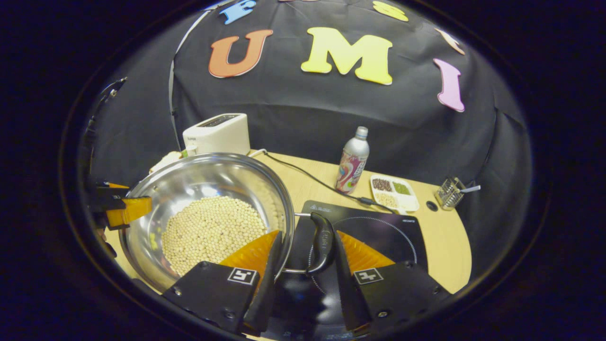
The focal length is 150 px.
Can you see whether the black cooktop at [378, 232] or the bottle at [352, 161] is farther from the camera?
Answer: the bottle
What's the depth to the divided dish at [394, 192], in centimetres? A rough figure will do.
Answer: 41 cm
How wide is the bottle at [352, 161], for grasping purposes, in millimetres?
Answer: 64 mm
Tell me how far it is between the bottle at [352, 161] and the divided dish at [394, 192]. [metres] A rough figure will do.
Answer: 0.19 m
